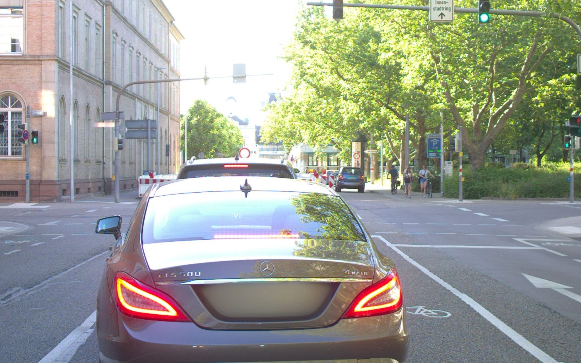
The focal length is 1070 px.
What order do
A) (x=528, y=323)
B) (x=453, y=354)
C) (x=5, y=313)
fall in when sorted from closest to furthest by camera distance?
1. (x=453, y=354)
2. (x=528, y=323)
3. (x=5, y=313)

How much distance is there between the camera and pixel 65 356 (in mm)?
8713

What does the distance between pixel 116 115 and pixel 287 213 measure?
41776 millimetres

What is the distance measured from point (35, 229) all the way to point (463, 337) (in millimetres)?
18703

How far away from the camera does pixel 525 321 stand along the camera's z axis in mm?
10781

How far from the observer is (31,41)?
1757 inches

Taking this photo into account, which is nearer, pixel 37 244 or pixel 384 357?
pixel 384 357

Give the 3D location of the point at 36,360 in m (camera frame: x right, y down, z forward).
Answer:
(-2.05, 1.43, 8.60)

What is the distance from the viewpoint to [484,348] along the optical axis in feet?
30.1

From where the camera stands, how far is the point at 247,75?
4786 cm

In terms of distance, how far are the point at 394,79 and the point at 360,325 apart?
6051 centimetres

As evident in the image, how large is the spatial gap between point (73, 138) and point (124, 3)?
578 inches

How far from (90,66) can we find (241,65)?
24.3 feet

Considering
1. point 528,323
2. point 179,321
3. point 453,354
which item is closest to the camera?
point 179,321

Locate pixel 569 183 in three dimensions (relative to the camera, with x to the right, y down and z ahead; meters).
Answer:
(12.50, 0.09, 48.03)

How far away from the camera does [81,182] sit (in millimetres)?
47514

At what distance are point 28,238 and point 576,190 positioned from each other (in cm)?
3064

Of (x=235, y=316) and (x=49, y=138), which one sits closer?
(x=235, y=316)

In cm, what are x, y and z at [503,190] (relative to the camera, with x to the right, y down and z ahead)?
(996, 40, 5020)

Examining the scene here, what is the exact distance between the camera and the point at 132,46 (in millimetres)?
62491

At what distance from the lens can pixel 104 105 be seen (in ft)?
177

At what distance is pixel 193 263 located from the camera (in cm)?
573

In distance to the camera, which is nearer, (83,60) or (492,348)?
(492,348)
